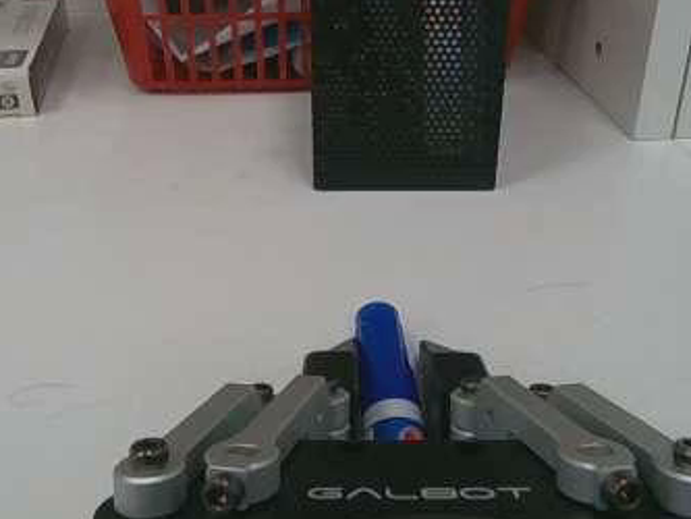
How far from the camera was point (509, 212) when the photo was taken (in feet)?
0.996

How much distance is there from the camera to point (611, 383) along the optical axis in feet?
0.740

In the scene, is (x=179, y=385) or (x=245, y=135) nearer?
(x=179, y=385)

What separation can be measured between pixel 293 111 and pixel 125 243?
130 mm

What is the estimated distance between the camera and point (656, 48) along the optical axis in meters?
0.333

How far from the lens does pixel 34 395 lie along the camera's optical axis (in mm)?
222

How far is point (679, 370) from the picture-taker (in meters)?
0.230

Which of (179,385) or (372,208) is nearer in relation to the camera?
(179,385)

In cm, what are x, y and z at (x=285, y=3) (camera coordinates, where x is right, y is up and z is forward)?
(-2.8, 12.1, 37.4)

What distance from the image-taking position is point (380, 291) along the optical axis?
0.261 m

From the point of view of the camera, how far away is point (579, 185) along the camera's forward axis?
0.321 metres

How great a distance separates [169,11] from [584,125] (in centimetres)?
20.0

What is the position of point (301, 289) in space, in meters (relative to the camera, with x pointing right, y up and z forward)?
(-0.014, -0.009, 0.262)

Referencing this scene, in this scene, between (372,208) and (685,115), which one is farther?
(685,115)

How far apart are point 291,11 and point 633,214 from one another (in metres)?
0.184

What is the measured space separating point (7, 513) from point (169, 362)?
5.9cm

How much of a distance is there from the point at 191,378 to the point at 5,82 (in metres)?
0.215

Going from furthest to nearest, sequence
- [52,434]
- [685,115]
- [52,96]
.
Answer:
[52,96], [685,115], [52,434]

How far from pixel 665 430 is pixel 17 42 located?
346 millimetres

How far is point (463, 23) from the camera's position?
0.280 m

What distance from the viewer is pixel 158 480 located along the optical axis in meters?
0.124

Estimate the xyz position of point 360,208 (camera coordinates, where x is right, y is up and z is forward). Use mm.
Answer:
(5, 20, 307)

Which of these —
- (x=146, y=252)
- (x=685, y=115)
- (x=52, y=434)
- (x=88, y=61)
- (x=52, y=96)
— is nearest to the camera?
(x=52, y=434)
